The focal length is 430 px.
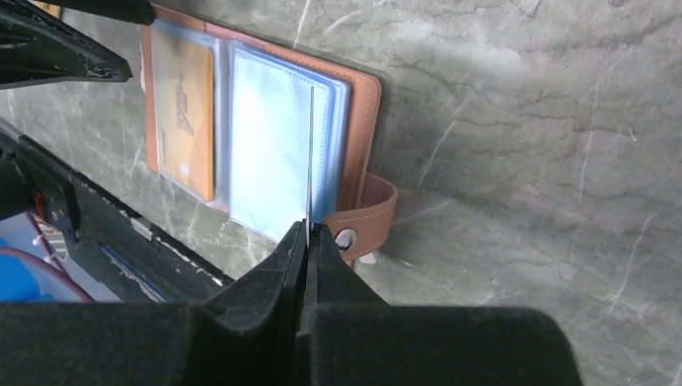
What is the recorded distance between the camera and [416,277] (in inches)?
7.50

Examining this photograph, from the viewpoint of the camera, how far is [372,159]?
180mm

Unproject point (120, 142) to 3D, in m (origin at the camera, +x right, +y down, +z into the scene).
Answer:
(-0.165, -0.038, 0.313)

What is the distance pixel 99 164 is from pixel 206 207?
144 mm

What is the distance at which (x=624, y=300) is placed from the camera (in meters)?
0.142

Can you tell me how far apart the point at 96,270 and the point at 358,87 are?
0.399 meters

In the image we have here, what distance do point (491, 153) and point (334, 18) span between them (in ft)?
0.258

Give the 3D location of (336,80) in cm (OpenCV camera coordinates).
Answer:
(-0.2, -4.4, 16.6)

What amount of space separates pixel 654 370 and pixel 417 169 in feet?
0.336

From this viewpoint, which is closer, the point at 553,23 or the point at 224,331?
the point at 224,331

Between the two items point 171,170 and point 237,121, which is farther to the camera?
point 171,170

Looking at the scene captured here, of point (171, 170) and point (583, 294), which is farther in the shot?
point (171, 170)

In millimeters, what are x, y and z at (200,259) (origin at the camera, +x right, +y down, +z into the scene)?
(-100, 47, 304)

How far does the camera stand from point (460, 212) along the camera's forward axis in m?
0.165

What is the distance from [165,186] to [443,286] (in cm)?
20.5

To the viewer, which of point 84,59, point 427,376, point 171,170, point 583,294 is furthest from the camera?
point 171,170

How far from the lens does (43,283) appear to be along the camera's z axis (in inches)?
23.72

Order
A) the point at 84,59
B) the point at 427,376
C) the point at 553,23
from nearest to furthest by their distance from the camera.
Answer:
the point at 427,376 → the point at 553,23 → the point at 84,59

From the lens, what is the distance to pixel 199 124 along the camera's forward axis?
22.8 centimetres

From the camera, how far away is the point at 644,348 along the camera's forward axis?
144 millimetres

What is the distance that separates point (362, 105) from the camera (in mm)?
166

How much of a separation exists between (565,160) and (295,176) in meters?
0.110

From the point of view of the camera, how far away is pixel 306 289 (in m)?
0.089
